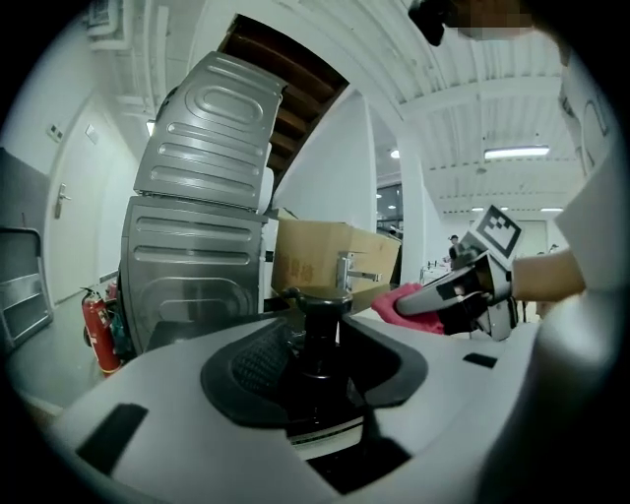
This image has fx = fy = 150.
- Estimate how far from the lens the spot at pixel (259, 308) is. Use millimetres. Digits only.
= 595
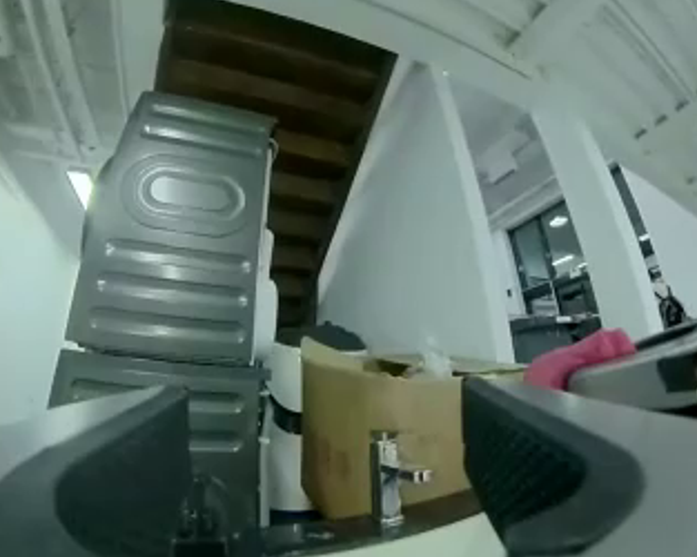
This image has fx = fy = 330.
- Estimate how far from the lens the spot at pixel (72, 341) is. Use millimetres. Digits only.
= 669
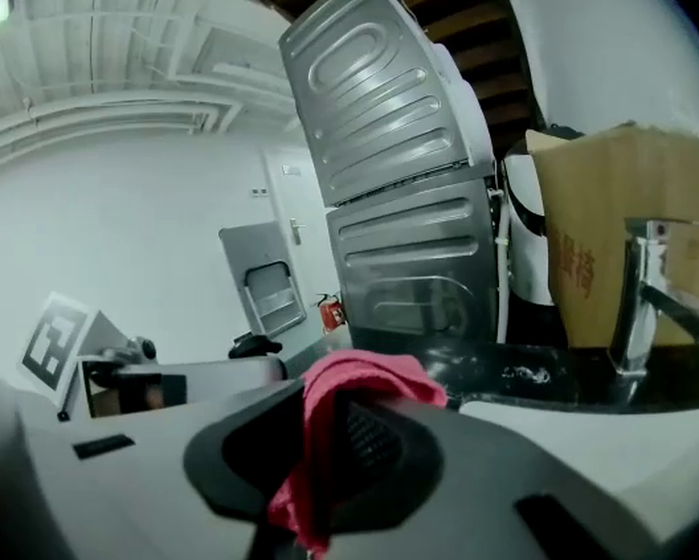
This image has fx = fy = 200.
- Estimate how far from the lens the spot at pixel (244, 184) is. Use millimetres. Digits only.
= 1859
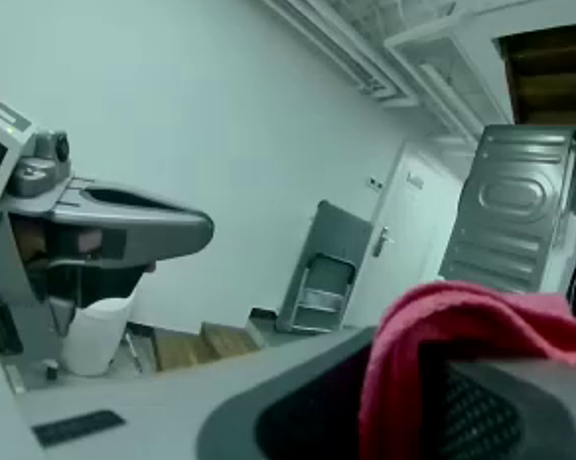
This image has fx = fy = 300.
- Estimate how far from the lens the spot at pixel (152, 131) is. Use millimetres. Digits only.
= 2003
